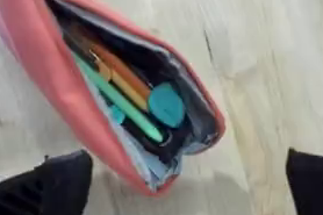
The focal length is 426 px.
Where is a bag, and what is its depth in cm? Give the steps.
Position in the image: (32, 37)
Endpoints: (53, 105), (133, 24)
Size in the image = √((133 − 53)² + (105 − 24)²) = 114 px
Actual size ≈ 9.0 cm
Depth = focal length × actual size / size in the image = 426 × 9.0 / 114 = 33.6 cm
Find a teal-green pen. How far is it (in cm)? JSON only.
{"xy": [127, 108], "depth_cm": 37.3}
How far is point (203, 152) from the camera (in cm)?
42.5
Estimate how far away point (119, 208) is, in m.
0.407
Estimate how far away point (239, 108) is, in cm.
43.4
